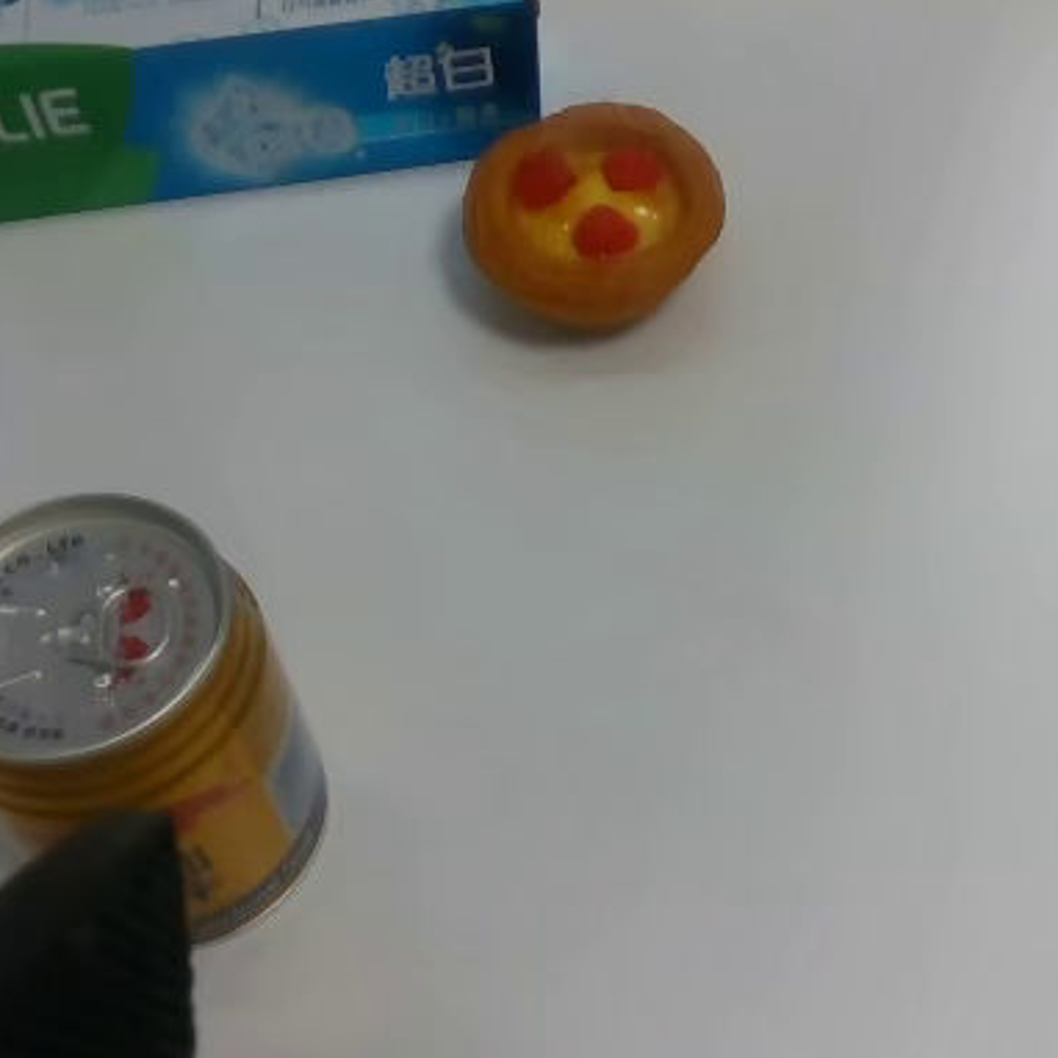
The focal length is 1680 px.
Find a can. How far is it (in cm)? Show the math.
Location: (114, 702)
Opposite edges: (15, 830), (252, 593)
Span in the image = √((252 - 15)² + (830 - 593)²) = 335 px
Physical span ≈ 6.3 cm
Distance = focal length · physical span / span in the image = 1680 · 6.3 / 335 = 31.6 cm
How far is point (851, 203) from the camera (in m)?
0.52
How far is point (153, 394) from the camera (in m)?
0.47
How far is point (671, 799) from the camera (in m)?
0.39
